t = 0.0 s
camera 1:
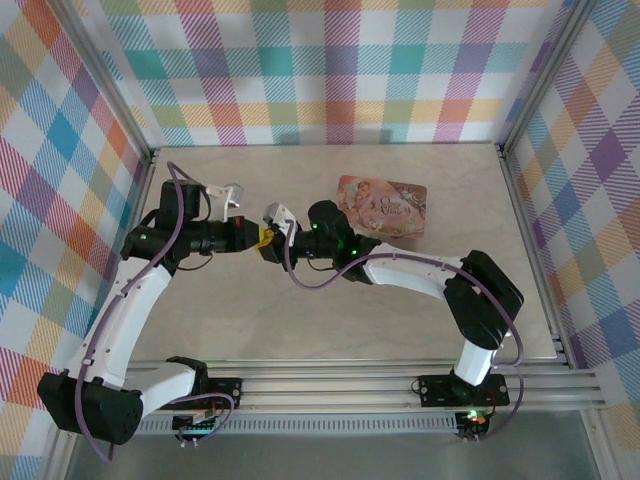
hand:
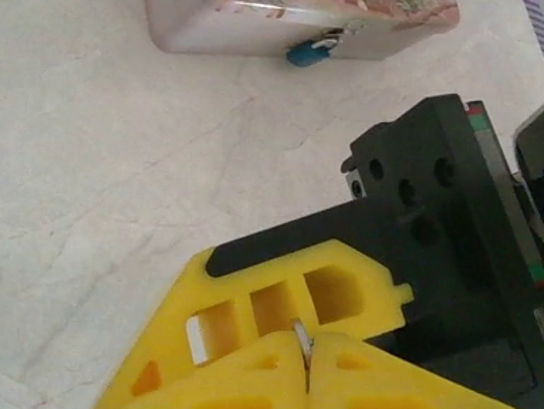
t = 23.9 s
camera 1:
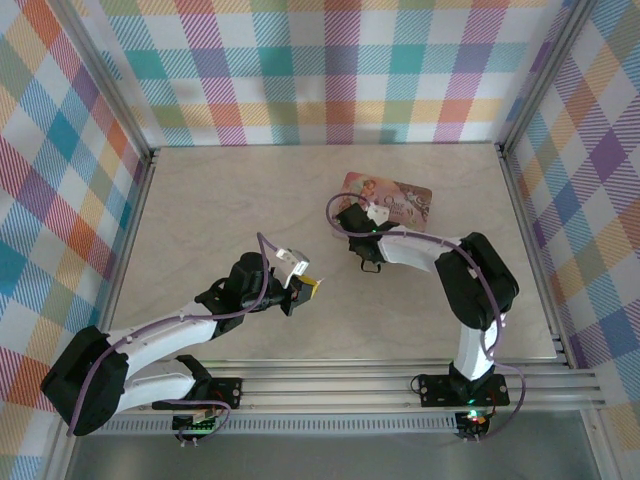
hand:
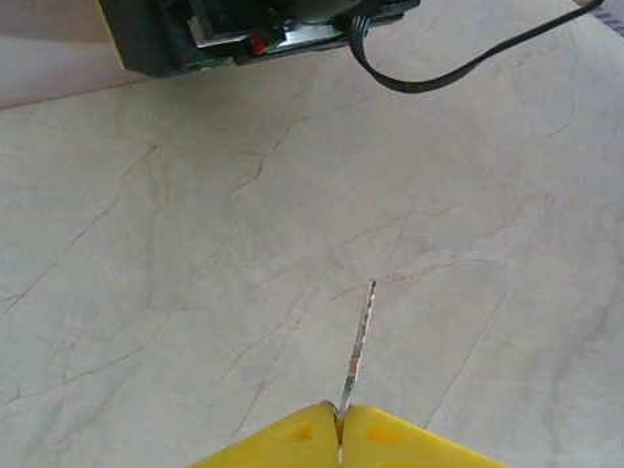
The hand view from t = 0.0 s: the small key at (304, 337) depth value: 9cm
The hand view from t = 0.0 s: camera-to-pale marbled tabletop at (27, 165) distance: 32cm
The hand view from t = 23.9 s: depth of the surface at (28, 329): 20cm
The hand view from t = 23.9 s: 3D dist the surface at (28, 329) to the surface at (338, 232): 14cm
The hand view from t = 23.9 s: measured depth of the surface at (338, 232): 27cm
